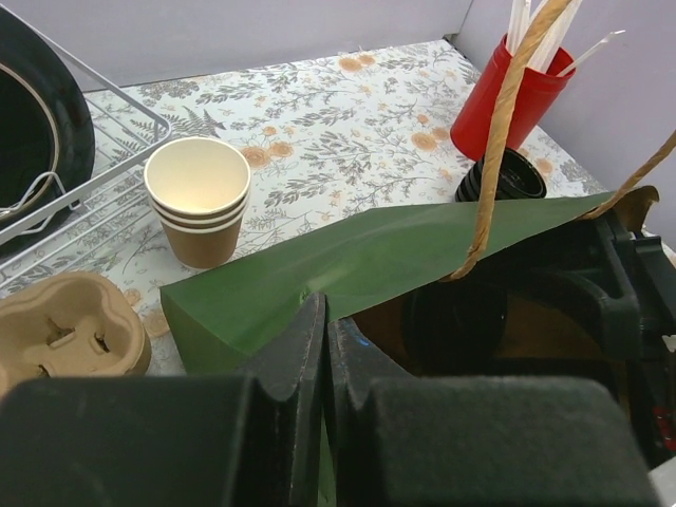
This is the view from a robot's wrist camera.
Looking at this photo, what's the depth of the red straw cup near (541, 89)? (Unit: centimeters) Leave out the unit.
52
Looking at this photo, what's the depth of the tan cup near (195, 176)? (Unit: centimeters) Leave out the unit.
36
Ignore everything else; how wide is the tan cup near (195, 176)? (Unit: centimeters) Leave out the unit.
9
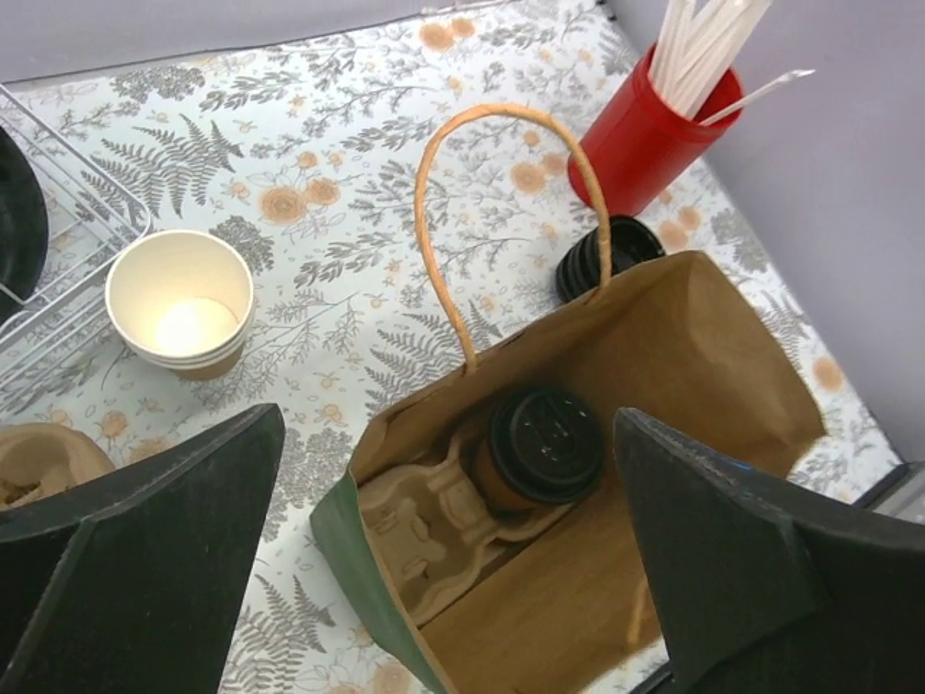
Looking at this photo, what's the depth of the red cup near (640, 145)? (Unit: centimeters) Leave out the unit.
53
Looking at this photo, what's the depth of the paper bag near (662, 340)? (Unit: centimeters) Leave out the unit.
33
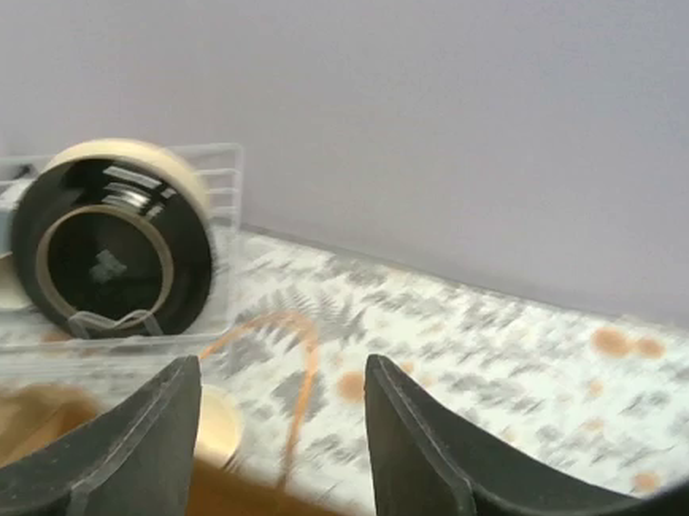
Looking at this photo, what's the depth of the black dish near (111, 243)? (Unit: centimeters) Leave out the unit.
64
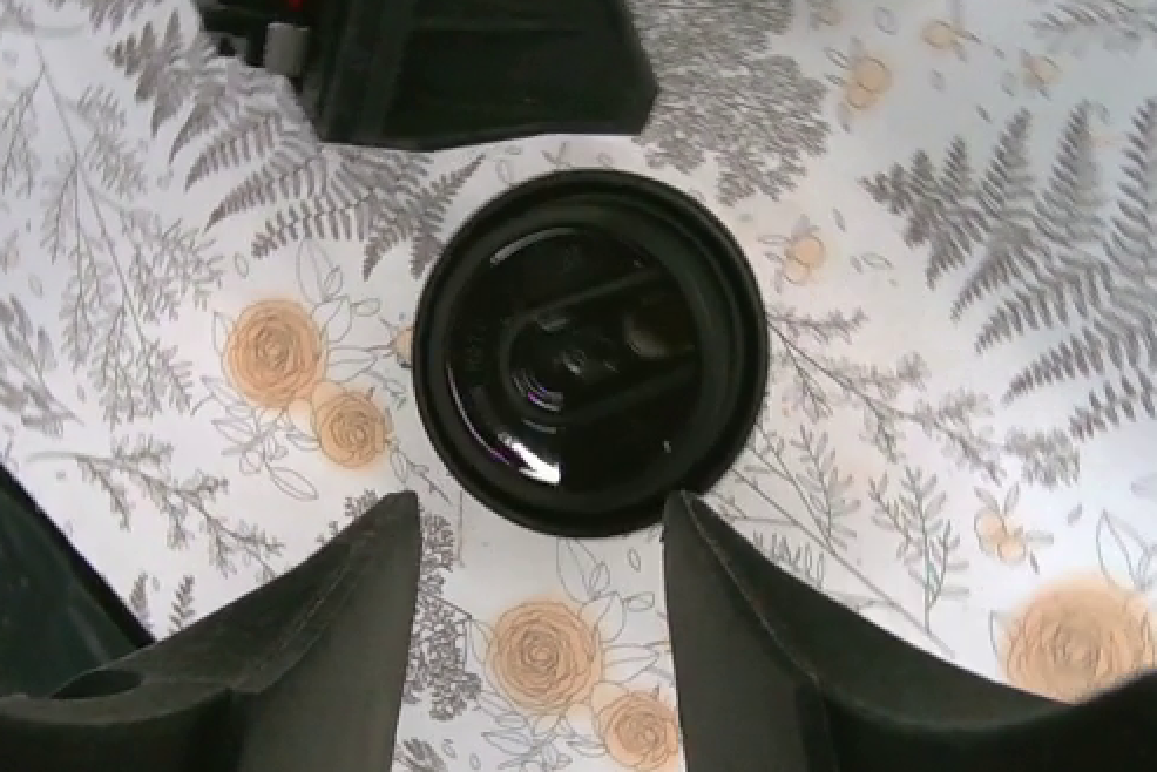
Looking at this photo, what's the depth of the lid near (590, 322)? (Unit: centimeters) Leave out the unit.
21
